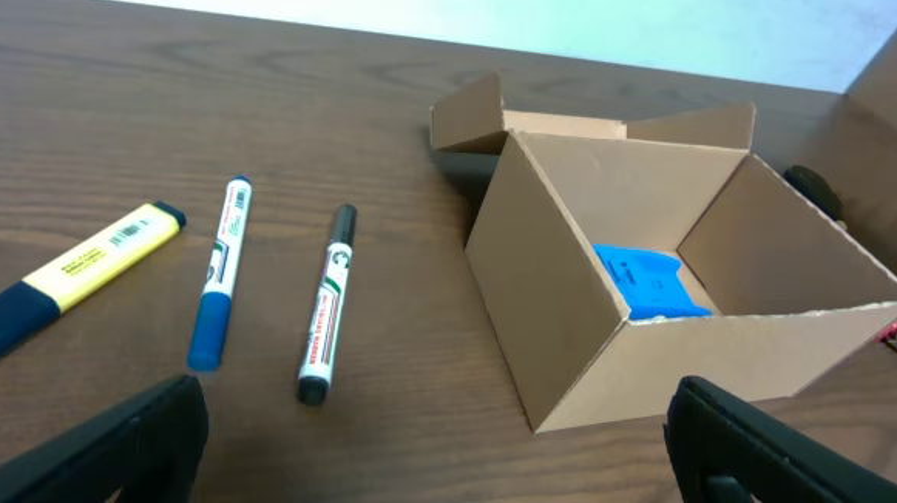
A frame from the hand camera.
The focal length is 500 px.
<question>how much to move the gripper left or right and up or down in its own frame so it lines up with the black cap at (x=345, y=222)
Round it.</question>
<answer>left by 6cm, down by 7cm</answer>
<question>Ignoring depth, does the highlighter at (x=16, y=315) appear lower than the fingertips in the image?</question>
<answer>no</answer>
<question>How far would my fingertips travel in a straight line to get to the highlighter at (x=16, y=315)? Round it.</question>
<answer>~23cm</answer>
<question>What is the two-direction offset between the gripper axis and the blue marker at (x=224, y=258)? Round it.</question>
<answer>left by 12cm, down by 7cm</answer>
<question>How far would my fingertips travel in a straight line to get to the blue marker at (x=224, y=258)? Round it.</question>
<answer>~22cm</answer>
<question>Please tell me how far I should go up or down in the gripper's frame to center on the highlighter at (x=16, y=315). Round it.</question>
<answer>down by 6cm</answer>
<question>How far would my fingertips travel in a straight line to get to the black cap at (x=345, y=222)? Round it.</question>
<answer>~24cm</answer>
